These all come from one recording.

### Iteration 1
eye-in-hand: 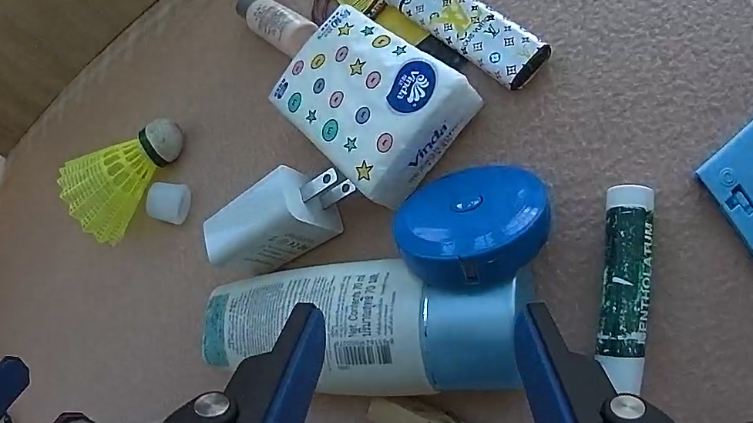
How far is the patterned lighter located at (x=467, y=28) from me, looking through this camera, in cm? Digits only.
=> 16.8

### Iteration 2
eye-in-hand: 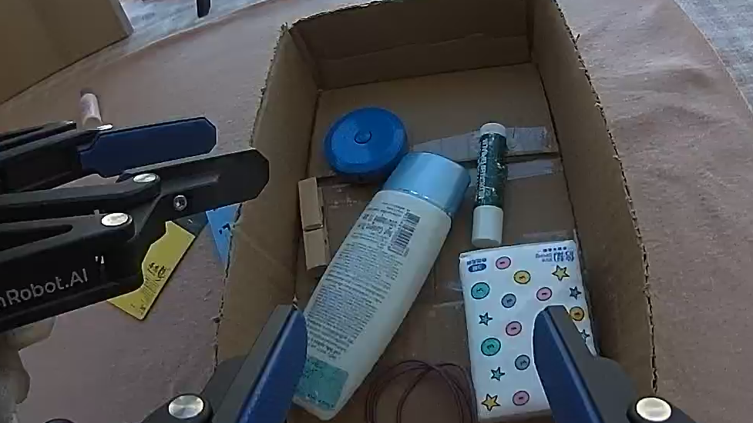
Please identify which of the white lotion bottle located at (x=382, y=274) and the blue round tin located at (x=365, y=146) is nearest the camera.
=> white lotion bottle
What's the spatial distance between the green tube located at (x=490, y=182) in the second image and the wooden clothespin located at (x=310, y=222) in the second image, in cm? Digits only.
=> 9.6
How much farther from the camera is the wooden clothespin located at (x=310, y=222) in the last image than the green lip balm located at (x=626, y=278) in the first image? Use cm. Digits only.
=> 12.8
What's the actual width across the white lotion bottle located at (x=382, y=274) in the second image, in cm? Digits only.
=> 4.2
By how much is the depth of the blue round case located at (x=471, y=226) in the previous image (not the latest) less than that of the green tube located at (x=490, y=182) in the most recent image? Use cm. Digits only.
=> 11.0
